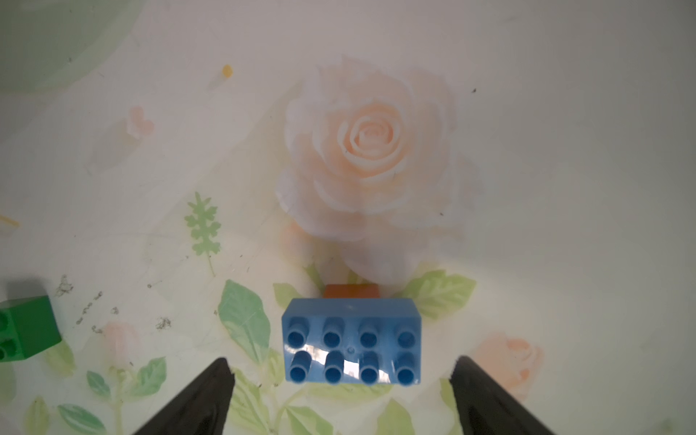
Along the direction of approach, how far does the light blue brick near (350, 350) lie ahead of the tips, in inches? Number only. 0.5
